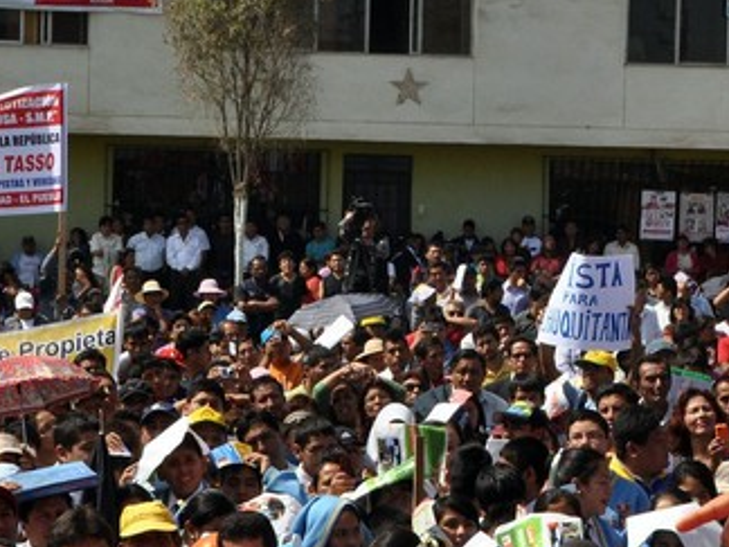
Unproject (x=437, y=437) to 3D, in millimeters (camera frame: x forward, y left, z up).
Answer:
(11554, -349, -783)

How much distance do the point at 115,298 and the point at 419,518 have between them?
1049cm

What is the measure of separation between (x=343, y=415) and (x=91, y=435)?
288 centimetres

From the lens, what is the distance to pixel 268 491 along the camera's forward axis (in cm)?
1138

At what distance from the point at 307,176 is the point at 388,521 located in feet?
73.1

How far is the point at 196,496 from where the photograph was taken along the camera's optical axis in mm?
10216

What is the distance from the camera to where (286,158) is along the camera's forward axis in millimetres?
32107

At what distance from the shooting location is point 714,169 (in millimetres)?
32912

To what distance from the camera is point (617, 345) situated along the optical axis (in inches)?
636

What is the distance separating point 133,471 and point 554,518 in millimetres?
3647

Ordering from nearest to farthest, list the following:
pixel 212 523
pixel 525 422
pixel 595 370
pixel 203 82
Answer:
pixel 212 523, pixel 525 422, pixel 595 370, pixel 203 82

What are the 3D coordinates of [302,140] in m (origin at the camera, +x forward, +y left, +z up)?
(31.80, 0.81, 1.74)

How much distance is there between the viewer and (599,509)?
10958mm

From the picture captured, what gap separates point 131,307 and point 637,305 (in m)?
4.92

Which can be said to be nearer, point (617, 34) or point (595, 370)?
point (595, 370)

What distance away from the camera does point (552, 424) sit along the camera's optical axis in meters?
14.3

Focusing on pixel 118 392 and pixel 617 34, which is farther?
pixel 617 34

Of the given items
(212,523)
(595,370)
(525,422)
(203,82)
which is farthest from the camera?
(203,82)

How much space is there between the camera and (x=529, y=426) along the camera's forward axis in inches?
516

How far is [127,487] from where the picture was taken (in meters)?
11.4

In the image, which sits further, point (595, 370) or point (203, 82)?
point (203, 82)

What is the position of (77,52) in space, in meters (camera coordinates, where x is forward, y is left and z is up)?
(31.66, 3.72, 2.86)

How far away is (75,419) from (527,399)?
3.24m
